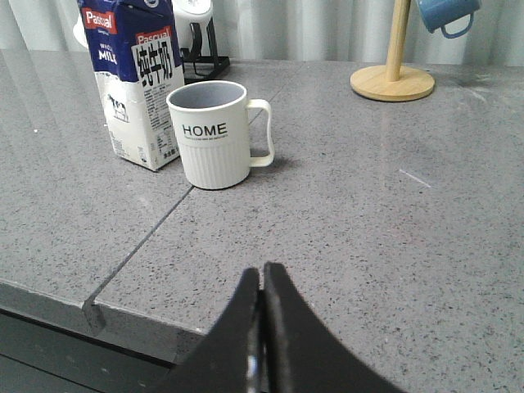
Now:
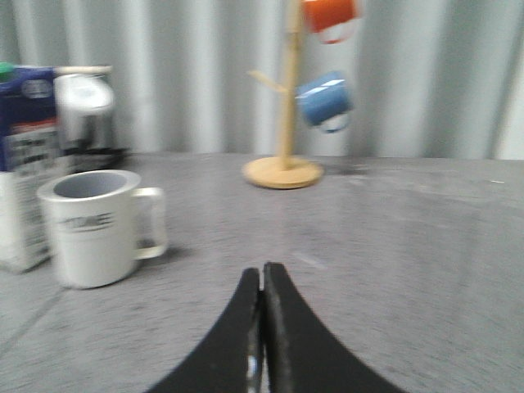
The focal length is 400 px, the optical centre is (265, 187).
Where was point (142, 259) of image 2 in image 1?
[253, 167]
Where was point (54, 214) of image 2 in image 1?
[178, 121]
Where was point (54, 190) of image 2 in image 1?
[176, 99]
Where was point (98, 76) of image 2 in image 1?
out of view
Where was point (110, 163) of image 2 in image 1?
[215, 71]
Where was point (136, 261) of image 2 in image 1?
[248, 168]
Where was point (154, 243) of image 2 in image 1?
[262, 153]
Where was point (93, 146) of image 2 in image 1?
[199, 54]
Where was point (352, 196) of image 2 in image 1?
[471, 112]
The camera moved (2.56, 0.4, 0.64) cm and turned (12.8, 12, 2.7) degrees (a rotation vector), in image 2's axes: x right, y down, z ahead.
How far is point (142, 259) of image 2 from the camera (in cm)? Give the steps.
In image 1: (253, 167)
Lens distortion: small
Without the rotation = (253, 167) rotated by (-12.8, -12, -2.7) degrees = (167, 261)
Shift in x = 167 - 142 = 25 px
Pixels from centre = 167 - 265 = -98 px
Depth = (focal length × move right - pixels from centre × move ahead) / shift = (400 × 2.56 - (-98) × 0.64) / 25 = (1024 - (-62.72)) / 25 = 1086.72 / 25 = 43.5 cm
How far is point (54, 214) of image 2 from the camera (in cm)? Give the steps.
In image 1: (178, 121)
Lens distortion: small
Without the rotation = (178, 121) rotated by (-12.8, -12, -2.7) degrees = (85, 216)
Shift in x = 85 - 54 = 31 px
Pixels from centre = 85 - 265 = -180 px
Depth = (focal length × move right - pixels from centre × move ahead) / shift = (400 × 2.56 - (-180) × 0.64) / 31 = (1024 - (-115.2)) / 31 = 1139.2 / 31 = 36.7 cm
